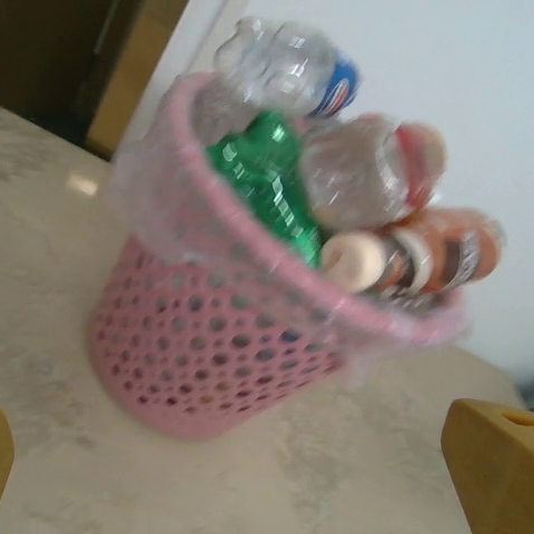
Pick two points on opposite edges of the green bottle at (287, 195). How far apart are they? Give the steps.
Real span ≈ 7.7 cm
Edges: (242, 134), (319, 239)
Span in pixels = √((319 - 242)² + (239 - 134)²) = 130 px
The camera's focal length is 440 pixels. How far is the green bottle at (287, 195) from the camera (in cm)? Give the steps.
Distance = focal length × real span / span in pixels = 440 × 7.7 / 130 = 26.1 cm
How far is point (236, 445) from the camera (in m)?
0.45
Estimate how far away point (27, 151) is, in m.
0.56
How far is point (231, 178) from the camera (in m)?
0.25
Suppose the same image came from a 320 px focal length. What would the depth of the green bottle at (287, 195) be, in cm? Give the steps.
Distance = focal length × real span / span in pixels = 320 × 7.7 / 130 = 19.0 cm
